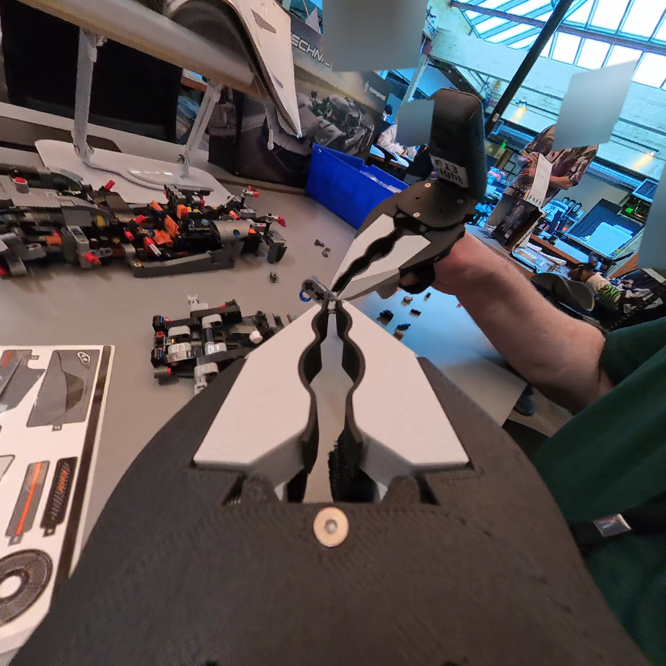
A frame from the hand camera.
Between pixel (209, 219) and pixel (278, 77), the one closer to the camera is pixel (209, 219).
The front-to-back separation from pixel (276, 537) back to pixel (25, 285) is 160 mm.
Looking through the camera, pixel (59, 392) is about 165 mm away.
The estimated distance from pixel (276, 537) to pixel (25, 285) is 280 mm.
As for pixel (540, 237) and pixel (579, 611), the farther away is pixel (540, 237).
Measured in 3D, the distance from pixel (540, 237) to pixel (278, 77) is 2801 mm.
